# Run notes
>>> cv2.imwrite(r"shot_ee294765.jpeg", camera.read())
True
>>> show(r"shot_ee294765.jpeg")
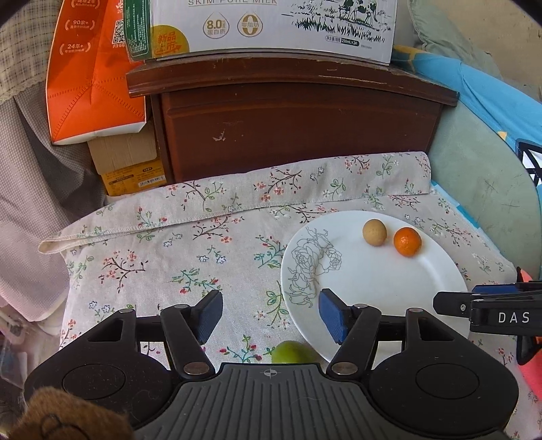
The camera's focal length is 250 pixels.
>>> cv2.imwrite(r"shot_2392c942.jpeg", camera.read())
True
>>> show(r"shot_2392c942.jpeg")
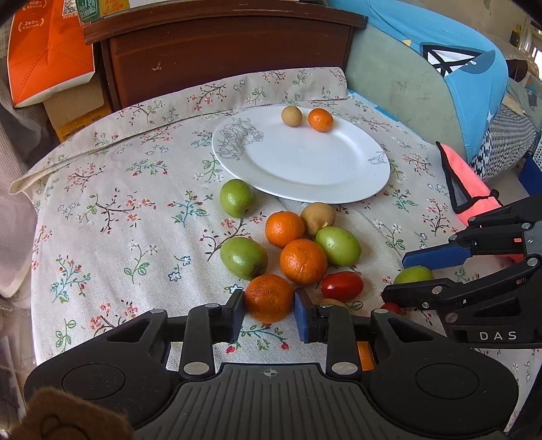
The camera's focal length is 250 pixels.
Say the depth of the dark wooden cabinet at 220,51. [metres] I'd say 0.302m.
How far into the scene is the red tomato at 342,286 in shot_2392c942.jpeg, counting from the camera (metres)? Its depth is about 0.164m.
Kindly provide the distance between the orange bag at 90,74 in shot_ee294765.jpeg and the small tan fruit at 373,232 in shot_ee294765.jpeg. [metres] Best guess: 0.439m.
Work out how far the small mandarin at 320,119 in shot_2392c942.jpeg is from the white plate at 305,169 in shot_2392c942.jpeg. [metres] About 0.089m, straight-line.
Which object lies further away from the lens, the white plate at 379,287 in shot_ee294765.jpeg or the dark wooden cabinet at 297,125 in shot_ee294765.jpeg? The dark wooden cabinet lies farther out.
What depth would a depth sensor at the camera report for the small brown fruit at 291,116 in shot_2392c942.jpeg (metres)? I'd say 0.296m.
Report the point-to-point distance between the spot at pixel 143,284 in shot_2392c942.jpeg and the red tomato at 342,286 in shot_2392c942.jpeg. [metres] About 0.143m apart.
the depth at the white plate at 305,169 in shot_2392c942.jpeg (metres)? About 0.253m.
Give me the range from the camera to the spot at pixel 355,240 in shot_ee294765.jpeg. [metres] Depth: 0.266m.
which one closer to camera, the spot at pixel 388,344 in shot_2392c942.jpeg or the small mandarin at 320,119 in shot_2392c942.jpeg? The spot at pixel 388,344 in shot_2392c942.jpeg, it seems.
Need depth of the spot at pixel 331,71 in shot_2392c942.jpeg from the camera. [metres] Roughly 0.394m.
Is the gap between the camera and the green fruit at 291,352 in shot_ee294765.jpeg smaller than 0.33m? yes
